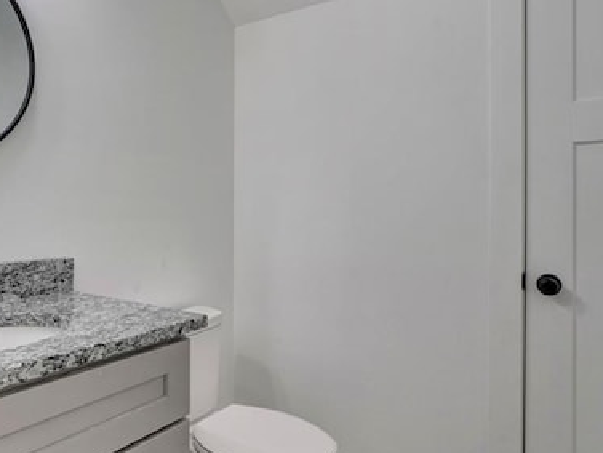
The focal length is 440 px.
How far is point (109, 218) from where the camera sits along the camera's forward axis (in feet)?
4.80

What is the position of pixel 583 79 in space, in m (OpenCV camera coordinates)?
(0.87, -0.47, 1.47)

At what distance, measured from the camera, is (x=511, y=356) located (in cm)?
155

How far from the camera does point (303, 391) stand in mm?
1946

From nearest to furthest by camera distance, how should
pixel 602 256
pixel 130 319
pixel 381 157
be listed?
pixel 130 319 → pixel 602 256 → pixel 381 157

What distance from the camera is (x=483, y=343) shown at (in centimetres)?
159

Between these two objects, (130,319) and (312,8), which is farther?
(312,8)

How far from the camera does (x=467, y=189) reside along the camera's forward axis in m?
1.60

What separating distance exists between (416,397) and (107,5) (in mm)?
1776

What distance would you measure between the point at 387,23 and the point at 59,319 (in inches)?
59.6

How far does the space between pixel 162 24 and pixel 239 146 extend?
629 millimetres

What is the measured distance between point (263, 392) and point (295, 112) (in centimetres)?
127

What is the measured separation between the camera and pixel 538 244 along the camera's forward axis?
1.53 metres

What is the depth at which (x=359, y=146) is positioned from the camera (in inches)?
70.1

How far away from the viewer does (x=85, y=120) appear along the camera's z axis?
4.50ft

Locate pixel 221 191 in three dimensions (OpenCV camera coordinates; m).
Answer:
(-0.38, -0.16, 2.00)

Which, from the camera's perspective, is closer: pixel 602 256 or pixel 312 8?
pixel 602 256

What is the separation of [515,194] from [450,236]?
0.25m

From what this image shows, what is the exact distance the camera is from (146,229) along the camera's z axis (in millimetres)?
1605

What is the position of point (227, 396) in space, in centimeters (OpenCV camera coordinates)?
(-35, 78, 206)

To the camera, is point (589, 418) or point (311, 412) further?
point (311, 412)

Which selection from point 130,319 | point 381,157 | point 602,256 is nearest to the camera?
point 130,319

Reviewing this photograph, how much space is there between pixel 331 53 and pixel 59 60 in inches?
40.9
